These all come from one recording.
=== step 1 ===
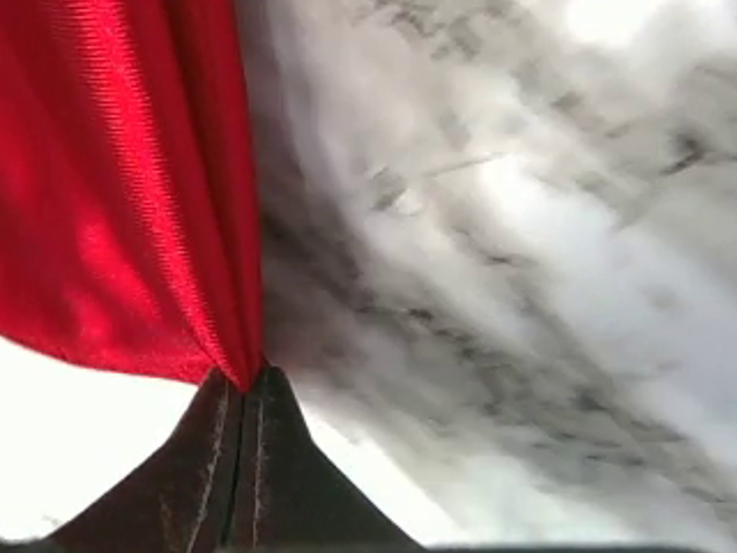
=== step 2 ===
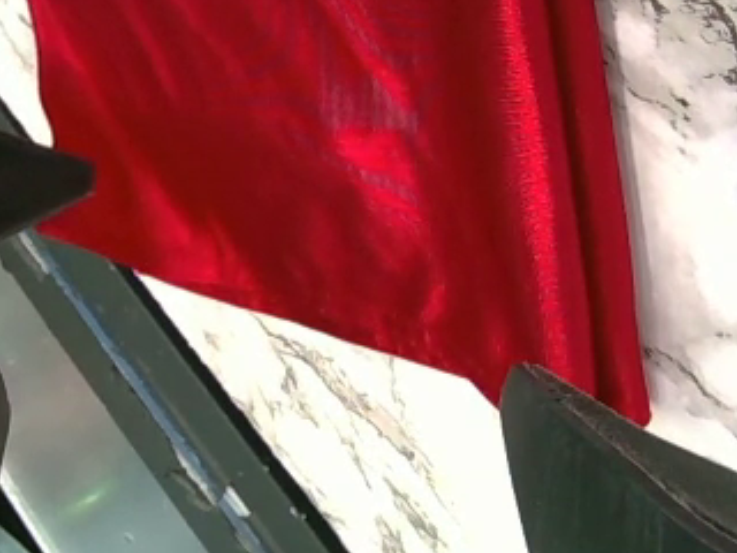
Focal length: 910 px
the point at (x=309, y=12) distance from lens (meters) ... 0.224
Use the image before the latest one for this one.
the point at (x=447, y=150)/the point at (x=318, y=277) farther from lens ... point at (x=318, y=277)
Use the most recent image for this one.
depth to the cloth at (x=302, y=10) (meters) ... 0.226
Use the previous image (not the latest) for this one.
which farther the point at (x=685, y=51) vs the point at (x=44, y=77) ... point at (x=44, y=77)
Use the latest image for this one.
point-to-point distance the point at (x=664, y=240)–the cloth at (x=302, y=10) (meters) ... 0.104
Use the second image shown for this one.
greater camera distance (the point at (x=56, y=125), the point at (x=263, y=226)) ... point at (x=56, y=125)
